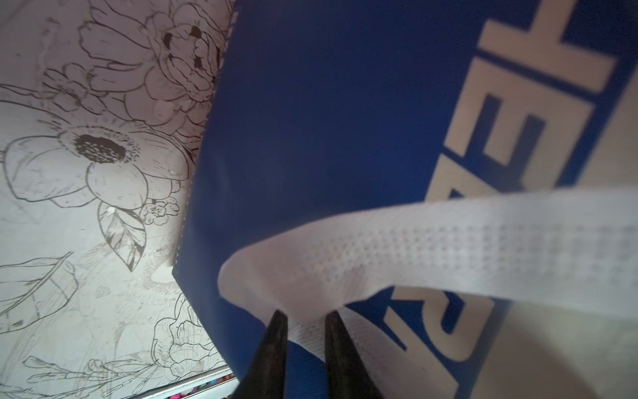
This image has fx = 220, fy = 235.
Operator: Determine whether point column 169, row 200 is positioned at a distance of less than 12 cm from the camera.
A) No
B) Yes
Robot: A
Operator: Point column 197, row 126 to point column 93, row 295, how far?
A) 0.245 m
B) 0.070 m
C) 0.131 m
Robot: C
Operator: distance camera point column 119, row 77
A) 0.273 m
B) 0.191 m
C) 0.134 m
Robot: C
